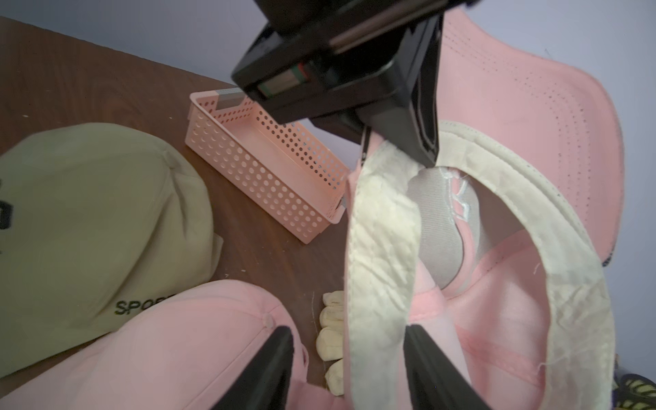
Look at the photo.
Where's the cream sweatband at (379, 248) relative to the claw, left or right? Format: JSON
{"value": "right"}
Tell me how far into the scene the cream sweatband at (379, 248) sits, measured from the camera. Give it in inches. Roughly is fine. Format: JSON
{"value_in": 4}
